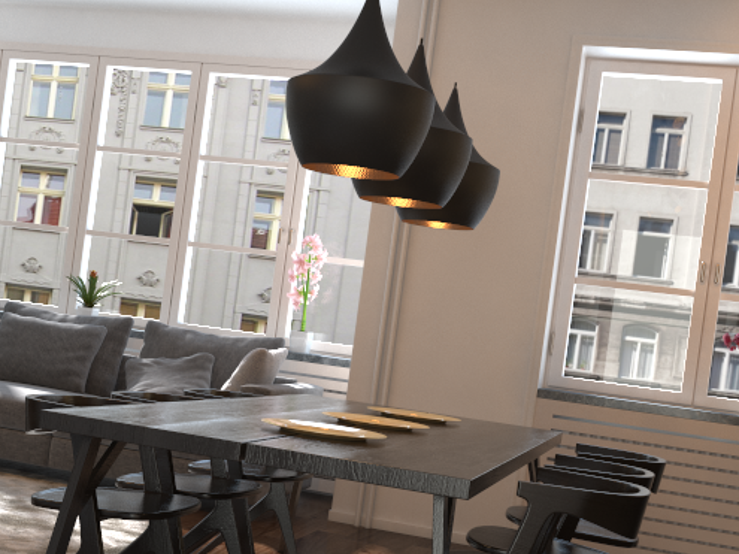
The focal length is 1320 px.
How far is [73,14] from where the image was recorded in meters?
8.26

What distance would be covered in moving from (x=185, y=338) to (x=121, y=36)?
6.92 feet

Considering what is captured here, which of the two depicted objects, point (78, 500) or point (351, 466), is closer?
point (351, 466)

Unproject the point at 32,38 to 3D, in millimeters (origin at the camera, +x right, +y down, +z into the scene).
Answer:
(-2153, -1527, 8318)

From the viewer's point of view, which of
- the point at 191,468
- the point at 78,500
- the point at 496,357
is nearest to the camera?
the point at 78,500

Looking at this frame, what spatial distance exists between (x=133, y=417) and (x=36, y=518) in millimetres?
2287

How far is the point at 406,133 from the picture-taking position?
356 cm

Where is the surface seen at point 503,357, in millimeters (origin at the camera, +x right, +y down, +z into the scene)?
(652, 398, 6573)

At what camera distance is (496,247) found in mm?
6618

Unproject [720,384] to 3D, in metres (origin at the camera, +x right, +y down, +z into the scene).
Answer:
(14.09, 4.39, 55.06)

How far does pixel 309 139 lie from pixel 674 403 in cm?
361

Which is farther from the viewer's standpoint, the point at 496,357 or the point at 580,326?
the point at 580,326

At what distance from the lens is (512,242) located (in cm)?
660

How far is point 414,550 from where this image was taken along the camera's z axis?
20.2ft

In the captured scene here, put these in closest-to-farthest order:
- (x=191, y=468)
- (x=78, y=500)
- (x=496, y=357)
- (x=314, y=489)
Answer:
(x=78, y=500) < (x=191, y=468) < (x=496, y=357) < (x=314, y=489)

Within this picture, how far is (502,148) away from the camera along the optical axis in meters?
6.65

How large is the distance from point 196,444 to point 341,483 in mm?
3628

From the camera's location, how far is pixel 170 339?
23.9 feet

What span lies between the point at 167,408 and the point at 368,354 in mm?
2937

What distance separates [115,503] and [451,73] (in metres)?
3.66

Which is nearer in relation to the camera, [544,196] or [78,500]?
[78,500]

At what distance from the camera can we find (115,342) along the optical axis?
24.2 feet

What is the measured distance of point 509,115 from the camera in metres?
6.65
